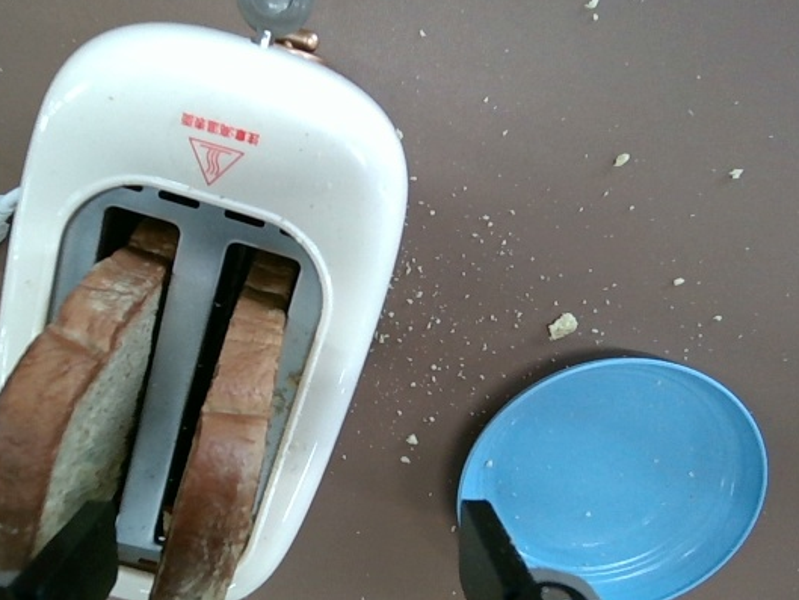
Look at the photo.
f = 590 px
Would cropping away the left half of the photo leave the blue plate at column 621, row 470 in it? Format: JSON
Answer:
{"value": "yes"}
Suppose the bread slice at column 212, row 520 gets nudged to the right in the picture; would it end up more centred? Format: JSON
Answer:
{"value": "yes"}
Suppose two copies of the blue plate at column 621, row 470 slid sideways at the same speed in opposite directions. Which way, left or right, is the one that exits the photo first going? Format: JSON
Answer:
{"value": "right"}
